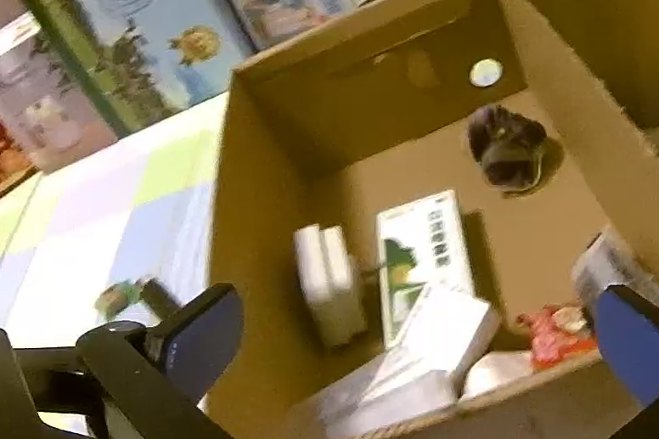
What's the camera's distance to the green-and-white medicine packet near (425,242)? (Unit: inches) 16
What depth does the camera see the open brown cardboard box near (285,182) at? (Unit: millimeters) 489
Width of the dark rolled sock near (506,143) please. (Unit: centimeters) 6
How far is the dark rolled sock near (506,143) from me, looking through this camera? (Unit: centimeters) 45
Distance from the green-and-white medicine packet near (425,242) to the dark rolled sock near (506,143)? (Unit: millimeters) 96
